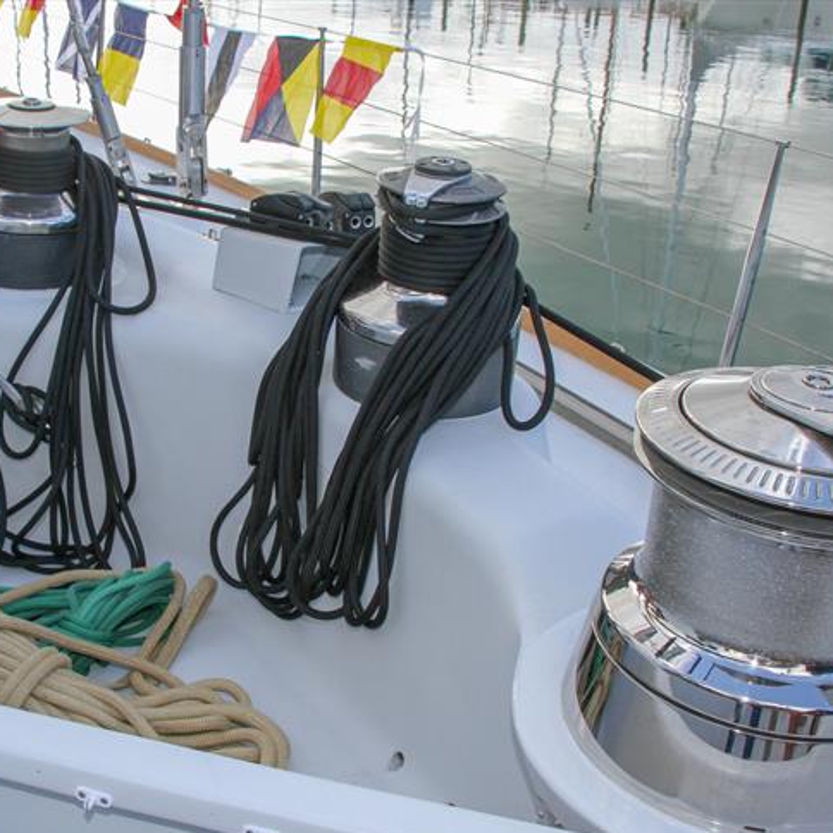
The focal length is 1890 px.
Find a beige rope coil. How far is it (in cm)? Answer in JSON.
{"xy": [45, 670], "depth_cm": 160.1}
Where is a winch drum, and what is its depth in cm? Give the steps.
Position in the image: (777, 604)
Edge pixels: (728, 832), (828, 370)
Apparent size = √((828 - 728)² + (832 - 370)²) = 473 px
Physical size ≈ 31.1 cm
Distance from the camera = focal length × physical size / apparent size = 1890 × 31.1 / 473 = 124.3 cm
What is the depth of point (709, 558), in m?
1.247
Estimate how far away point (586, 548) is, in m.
1.543
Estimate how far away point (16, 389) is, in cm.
194.0
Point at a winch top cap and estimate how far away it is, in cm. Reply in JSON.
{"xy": [804, 439], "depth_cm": 121.6}
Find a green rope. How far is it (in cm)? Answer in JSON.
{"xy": [97, 608], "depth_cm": 182.5}
